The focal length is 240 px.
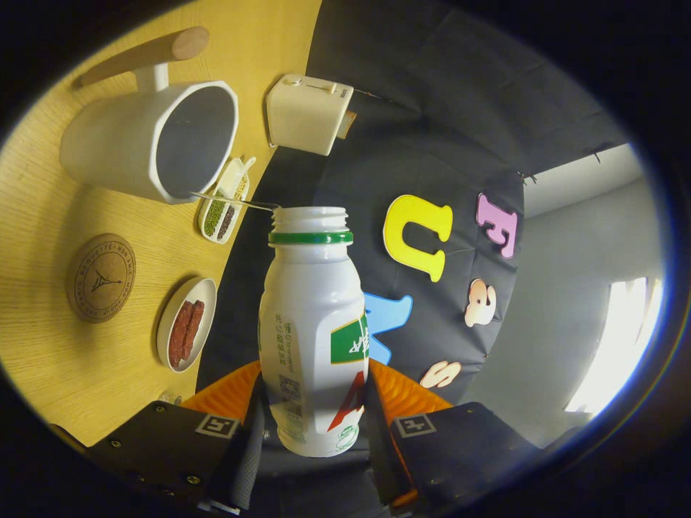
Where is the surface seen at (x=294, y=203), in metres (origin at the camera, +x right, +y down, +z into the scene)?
(-0.171, -0.216, 0.769)

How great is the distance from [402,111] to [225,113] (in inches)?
46.12

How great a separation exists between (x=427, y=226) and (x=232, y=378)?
92.1 cm

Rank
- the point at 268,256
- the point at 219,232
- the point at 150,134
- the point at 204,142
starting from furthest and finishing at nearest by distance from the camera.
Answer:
1. the point at 268,256
2. the point at 219,232
3. the point at 204,142
4. the point at 150,134

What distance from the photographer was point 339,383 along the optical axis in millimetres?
95

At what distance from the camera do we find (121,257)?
160 millimetres

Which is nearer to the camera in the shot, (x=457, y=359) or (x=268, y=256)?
(x=268, y=256)

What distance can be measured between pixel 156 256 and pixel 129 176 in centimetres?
23.4

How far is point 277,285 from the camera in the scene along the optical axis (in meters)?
0.095

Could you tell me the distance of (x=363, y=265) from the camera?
0.812m

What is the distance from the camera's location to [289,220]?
9.5 centimetres

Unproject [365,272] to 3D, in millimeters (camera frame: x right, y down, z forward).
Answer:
(69, 52, 811)

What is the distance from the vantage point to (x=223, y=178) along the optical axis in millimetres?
359

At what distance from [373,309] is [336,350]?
73.4 cm

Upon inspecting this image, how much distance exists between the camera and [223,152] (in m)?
0.131

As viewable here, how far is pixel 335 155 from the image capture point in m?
0.829

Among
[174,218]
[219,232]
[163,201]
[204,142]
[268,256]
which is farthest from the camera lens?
[268,256]

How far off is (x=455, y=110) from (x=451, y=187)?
48.4 cm

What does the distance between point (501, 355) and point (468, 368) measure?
27.6 centimetres

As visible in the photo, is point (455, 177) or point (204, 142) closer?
point (204, 142)

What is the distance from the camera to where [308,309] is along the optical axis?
0.089 m

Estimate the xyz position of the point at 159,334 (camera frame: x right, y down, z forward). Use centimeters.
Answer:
(-28.2, 13.2, 26.1)

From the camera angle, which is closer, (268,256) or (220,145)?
(220,145)
